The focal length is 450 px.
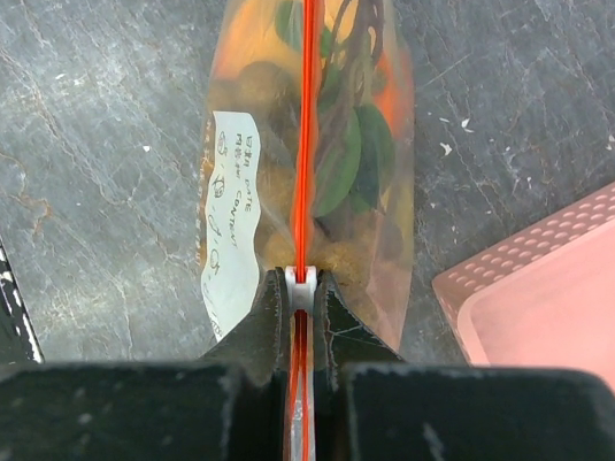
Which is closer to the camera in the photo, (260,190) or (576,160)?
(260,190)

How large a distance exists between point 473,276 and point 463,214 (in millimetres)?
63

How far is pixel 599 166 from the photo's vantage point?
1.215 feet

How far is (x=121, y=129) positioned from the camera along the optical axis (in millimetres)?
332

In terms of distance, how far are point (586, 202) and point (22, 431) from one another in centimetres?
40.5

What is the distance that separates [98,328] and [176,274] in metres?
0.074

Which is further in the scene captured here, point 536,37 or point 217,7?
point 536,37

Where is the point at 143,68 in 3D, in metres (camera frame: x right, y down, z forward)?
(-0.121, -0.119, 0.328)

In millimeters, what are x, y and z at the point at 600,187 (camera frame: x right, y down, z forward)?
(247, -36, 373)

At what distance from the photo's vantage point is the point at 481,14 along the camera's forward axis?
0.345 m

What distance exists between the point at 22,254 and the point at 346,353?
339mm

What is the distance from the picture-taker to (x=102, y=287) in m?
0.346

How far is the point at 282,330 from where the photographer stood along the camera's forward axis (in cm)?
9.3

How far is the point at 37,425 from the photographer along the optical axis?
0.032 metres

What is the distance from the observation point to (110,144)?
1.092 ft

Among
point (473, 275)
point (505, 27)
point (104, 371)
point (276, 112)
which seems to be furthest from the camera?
point (505, 27)

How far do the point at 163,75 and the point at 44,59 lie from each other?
0.085 m

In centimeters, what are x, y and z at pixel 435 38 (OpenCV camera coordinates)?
(9.9, -14.9, 34.4)

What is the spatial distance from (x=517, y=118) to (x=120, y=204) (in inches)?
12.61

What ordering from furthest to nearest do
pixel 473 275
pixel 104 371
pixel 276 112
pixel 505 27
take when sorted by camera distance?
pixel 505 27, pixel 473 275, pixel 276 112, pixel 104 371

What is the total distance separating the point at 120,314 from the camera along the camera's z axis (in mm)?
350

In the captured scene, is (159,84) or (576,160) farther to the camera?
(576,160)

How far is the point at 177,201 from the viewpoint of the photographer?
34.3 centimetres
